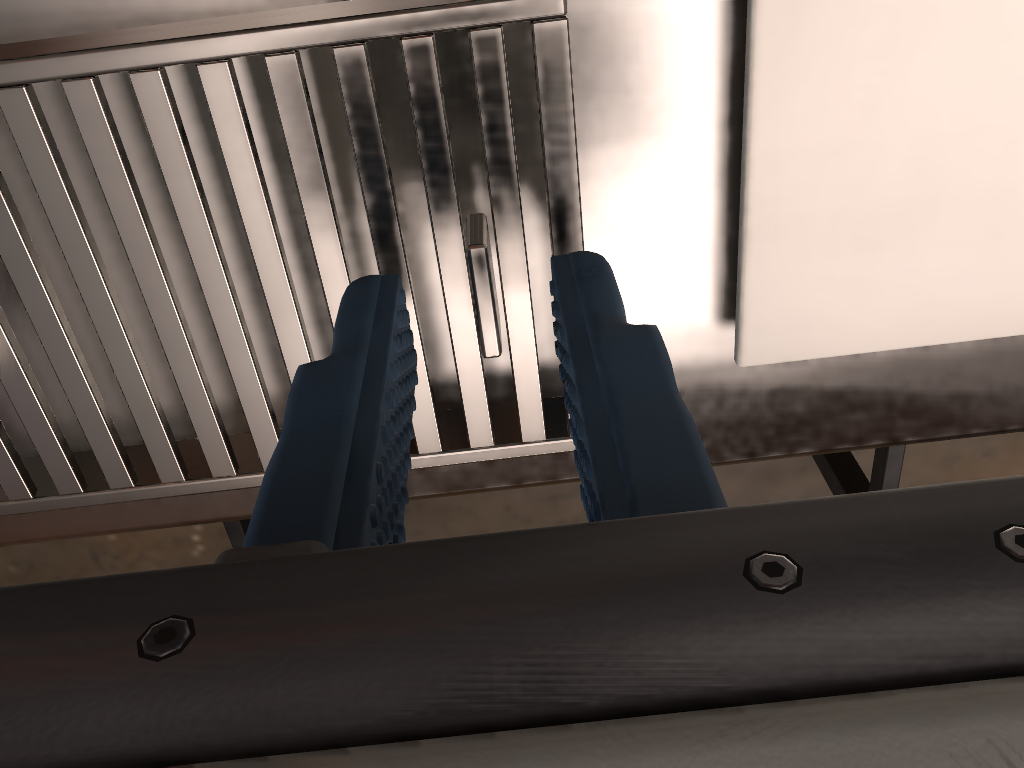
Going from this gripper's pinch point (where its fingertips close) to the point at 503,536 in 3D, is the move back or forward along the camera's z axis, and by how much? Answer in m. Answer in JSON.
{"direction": "back", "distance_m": 0.085}

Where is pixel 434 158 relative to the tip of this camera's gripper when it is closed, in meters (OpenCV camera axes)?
(-0.009, -0.028, -0.002)

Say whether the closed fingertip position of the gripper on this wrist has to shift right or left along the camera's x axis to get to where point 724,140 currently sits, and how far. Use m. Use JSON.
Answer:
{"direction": "right", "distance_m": 0.050}

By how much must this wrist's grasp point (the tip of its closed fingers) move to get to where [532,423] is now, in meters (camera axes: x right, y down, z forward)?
(0.010, 0.023, 0.032)

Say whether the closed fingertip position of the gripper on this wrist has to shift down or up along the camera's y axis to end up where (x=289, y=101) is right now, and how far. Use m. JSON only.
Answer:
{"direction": "up", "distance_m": 0.037}

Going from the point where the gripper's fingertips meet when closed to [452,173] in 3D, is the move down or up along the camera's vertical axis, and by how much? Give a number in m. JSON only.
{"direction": "up", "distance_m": 0.026}

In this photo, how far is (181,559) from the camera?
3.954 ft

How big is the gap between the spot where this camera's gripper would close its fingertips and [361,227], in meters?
0.041

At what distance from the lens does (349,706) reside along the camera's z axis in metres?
0.064

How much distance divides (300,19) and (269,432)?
88 mm

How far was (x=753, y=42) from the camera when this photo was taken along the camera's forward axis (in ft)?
0.520

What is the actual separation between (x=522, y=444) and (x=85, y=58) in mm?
115

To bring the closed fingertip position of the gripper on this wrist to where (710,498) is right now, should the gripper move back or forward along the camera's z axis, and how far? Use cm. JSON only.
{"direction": "back", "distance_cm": 6.5}

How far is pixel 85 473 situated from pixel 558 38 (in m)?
0.148

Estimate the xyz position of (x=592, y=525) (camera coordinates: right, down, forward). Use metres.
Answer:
(0.007, 0.013, 0.078)

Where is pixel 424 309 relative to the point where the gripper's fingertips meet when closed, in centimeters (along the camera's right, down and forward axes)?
(-1.4, -0.3, 3.5)

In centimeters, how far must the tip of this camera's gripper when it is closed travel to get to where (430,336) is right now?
4.2

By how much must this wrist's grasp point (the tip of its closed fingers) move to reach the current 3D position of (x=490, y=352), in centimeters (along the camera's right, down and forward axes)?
(0.2, 0.8, 0.3)

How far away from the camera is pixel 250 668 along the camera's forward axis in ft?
0.224

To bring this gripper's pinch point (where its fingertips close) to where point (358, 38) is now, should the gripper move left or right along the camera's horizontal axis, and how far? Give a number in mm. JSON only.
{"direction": "left", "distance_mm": 21}
